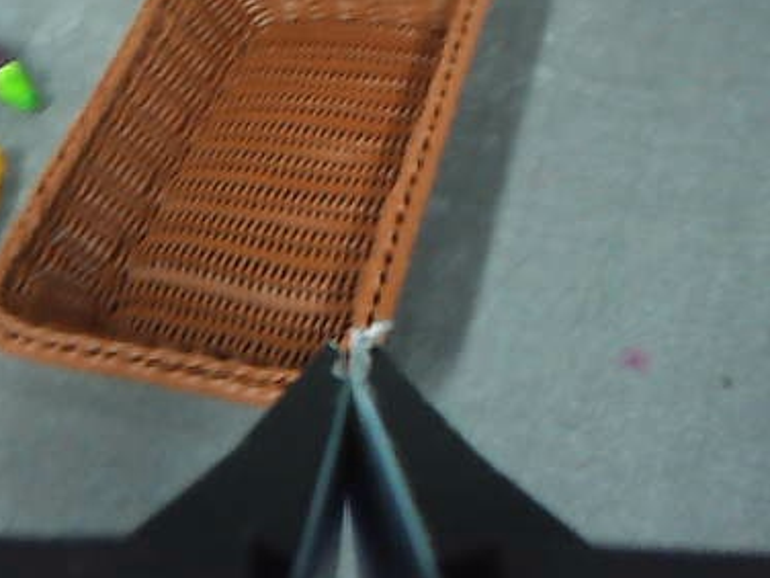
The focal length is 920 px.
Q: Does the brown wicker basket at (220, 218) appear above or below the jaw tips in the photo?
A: Above.
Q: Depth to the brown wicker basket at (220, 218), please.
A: 48.3 cm.
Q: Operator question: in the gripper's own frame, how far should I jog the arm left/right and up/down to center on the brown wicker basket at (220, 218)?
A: 7.4 cm left; 11.8 cm down.
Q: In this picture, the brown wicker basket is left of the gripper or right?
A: Left.
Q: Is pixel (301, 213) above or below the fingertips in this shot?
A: Above.
